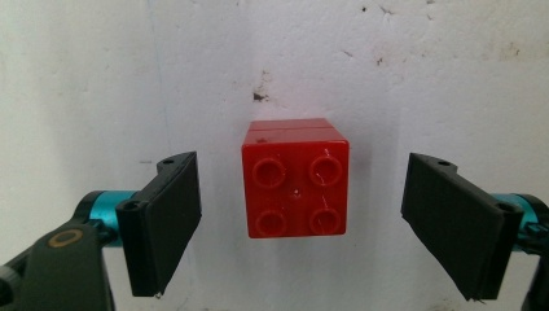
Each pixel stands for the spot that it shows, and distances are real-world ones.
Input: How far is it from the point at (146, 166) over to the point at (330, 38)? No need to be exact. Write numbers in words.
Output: Four inches
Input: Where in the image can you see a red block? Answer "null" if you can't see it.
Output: (295, 188)
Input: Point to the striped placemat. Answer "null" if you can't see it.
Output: null
